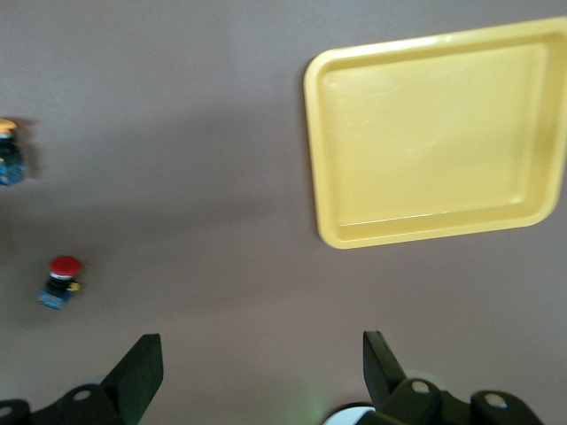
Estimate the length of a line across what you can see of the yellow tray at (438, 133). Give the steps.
Real span ~ 26.4 cm
Opposite edges: (431, 37), (456, 234)
Span in the image = sqrt((456 - 431)**2 + (234 - 37)**2) = 199 px
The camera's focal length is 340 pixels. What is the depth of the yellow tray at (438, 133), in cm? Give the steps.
Distance = focal length * real span / span in the image = 340 * 26.4 / 199 = 45.1 cm
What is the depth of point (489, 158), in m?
0.475
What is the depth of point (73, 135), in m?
0.450
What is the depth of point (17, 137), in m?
0.449
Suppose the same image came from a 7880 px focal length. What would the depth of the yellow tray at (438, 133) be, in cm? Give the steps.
Distance = focal length * real span / span in the image = 7880 * 26.4 / 199 = 1045.4 cm
